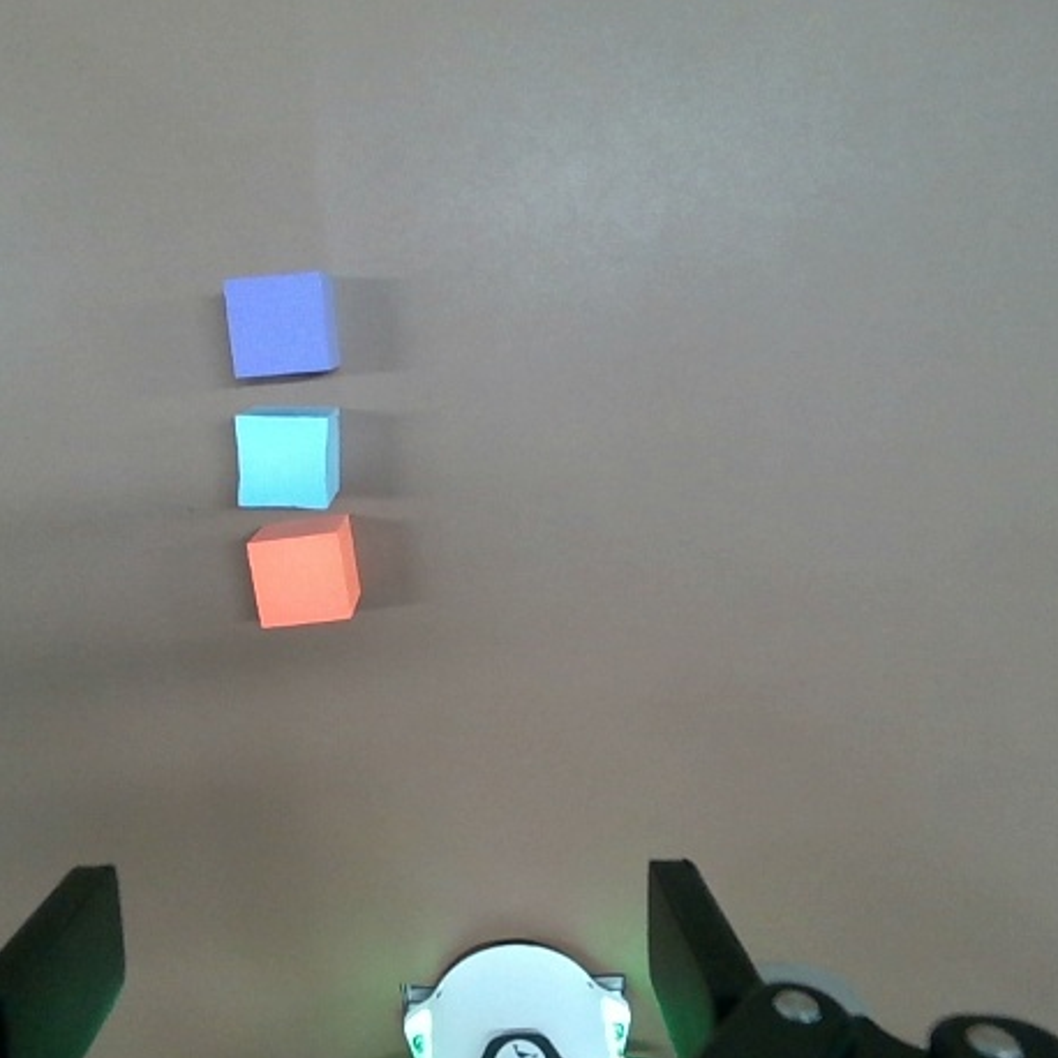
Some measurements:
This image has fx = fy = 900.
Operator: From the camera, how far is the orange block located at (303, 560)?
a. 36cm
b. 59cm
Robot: b
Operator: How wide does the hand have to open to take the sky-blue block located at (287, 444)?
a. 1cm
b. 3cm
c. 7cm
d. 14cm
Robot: c
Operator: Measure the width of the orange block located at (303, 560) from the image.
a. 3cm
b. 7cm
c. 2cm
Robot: b
